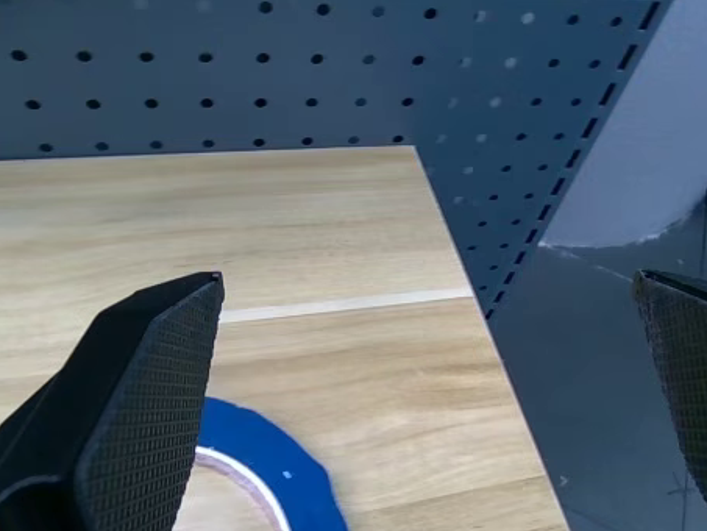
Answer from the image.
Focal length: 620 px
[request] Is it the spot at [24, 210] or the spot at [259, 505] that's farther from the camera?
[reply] The spot at [24, 210].
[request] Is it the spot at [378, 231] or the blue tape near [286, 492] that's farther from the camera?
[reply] The spot at [378, 231].
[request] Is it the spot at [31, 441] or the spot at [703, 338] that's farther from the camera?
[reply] The spot at [703, 338].
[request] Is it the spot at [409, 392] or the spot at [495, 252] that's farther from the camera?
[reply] The spot at [495, 252].
